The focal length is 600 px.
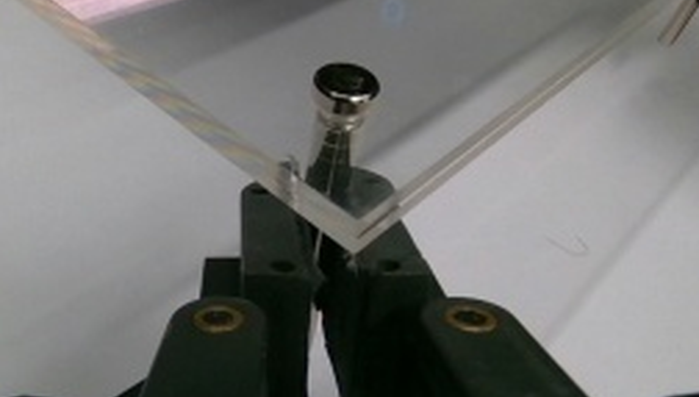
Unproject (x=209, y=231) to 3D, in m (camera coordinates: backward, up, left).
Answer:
(-0.154, -0.009, 0.037)

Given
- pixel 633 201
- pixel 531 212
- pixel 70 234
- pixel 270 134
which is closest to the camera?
pixel 70 234

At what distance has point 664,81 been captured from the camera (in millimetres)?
282

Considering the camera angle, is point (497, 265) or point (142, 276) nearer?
point (142, 276)

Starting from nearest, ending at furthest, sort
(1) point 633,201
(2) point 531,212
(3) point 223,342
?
(3) point 223,342 → (2) point 531,212 → (1) point 633,201

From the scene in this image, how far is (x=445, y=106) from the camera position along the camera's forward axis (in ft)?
0.69

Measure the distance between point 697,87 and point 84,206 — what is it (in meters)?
0.27

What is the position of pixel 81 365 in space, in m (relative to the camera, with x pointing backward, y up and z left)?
(-0.123, -0.036, 0.058)

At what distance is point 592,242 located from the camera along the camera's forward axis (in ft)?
0.67

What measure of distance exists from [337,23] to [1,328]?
0.14 metres

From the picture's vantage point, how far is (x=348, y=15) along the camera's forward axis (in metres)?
0.21

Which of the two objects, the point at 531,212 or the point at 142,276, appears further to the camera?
the point at 531,212

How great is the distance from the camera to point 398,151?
197mm

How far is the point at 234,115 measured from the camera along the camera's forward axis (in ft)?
0.58

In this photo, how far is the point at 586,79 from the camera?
0.860 feet

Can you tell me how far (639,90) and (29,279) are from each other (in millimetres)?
247

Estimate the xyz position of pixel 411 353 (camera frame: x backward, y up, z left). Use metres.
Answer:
(-0.079, -0.020, -0.008)

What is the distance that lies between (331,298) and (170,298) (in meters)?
0.07

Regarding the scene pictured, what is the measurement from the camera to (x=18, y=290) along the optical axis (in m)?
0.13

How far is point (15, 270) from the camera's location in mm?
129

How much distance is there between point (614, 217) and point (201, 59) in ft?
0.49

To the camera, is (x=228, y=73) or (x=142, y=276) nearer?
(x=142, y=276)

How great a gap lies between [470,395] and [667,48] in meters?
0.29
